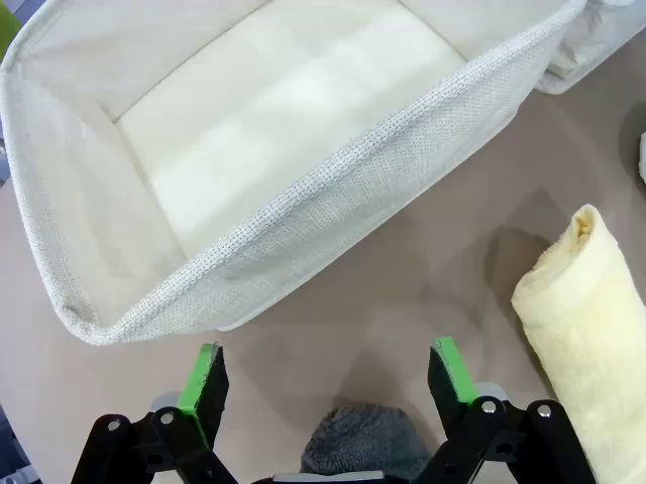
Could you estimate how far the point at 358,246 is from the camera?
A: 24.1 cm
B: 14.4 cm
A
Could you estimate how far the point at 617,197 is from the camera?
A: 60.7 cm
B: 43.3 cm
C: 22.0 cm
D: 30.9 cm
C
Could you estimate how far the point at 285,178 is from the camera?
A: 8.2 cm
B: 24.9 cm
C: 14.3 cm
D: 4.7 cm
B
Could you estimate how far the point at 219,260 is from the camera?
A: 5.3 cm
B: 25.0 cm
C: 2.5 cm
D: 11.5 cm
D
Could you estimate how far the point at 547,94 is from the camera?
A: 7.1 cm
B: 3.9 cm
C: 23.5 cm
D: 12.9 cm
C
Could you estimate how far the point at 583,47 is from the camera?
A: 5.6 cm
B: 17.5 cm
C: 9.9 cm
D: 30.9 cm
B
